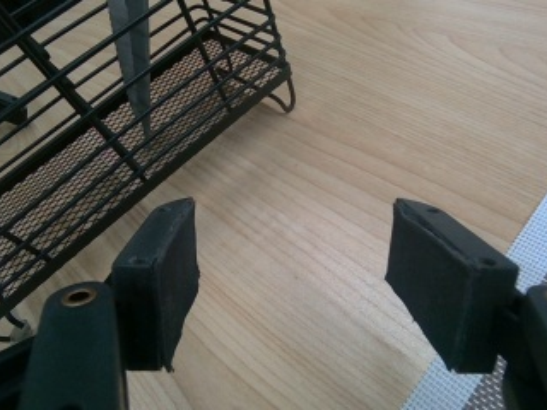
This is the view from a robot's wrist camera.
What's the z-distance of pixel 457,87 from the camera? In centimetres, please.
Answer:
20.1
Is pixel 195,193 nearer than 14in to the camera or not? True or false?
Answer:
true
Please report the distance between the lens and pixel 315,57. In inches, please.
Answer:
9.6
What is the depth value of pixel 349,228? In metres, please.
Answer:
0.168
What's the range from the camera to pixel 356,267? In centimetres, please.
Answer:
15.7
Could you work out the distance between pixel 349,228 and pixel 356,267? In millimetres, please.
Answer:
19
